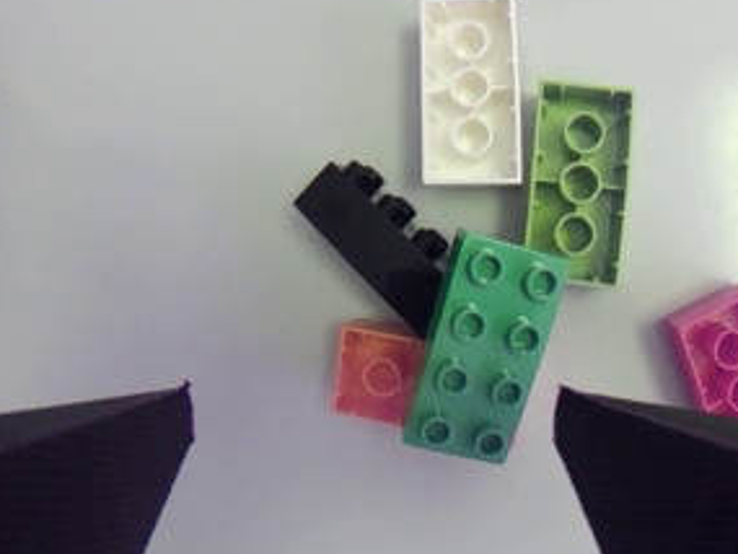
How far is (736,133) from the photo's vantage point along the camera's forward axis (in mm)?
173

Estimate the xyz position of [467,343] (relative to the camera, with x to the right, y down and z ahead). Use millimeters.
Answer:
(26, 18, 155)

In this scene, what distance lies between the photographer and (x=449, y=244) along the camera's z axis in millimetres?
205

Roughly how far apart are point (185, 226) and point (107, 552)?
174mm

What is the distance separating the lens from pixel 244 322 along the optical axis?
230 millimetres

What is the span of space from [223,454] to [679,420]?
0.20m

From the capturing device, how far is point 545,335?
0.16 m

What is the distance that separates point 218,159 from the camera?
0.751 feet

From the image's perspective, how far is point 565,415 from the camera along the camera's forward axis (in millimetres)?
108

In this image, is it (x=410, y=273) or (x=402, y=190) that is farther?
(x=402, y=190)

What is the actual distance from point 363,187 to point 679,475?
14.0 cm

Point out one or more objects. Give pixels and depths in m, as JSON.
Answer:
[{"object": "pink-red brick", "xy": [734, 355], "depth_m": 0.162}, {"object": "orange brick", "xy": [363, 366], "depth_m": 0.197}, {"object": "long black brick", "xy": [371, 239], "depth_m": 0.181}, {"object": "long white brick", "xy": [467, 76], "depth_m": 0.179}, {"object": "lime-green brick", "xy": [581, 179], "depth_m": 0.178}, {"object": "dark green brick", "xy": [488, 343], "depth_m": 0.159}]

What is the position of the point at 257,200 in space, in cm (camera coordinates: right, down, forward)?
(-4.3, -2.9, 22.5)

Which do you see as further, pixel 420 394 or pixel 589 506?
pixel 420 394

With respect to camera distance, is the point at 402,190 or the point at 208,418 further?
the point at 208,418

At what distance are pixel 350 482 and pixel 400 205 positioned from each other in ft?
0.37

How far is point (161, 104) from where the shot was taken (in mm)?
235

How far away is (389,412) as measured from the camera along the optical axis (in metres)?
0.19
